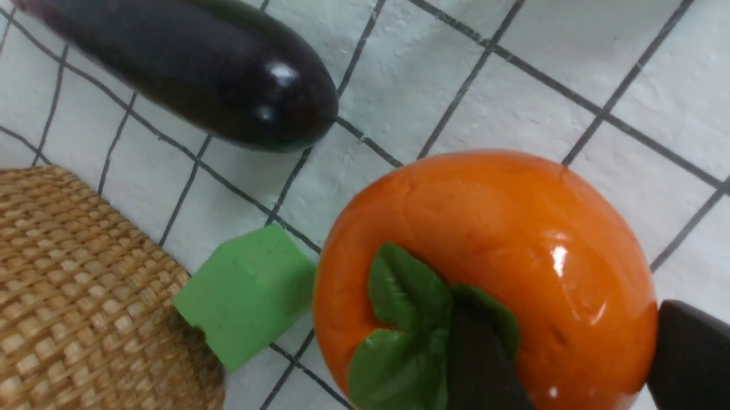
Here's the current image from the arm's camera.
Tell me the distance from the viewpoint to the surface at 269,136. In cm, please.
16.5 centimeters
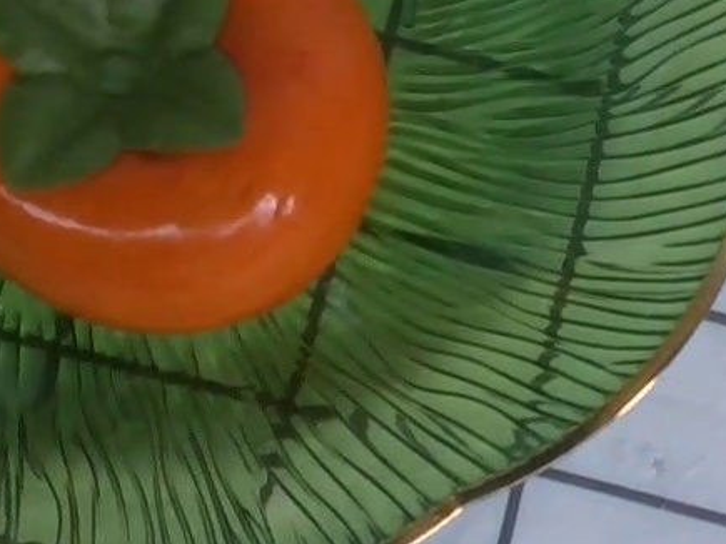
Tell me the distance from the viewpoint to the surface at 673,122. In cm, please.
29.6 centimeters
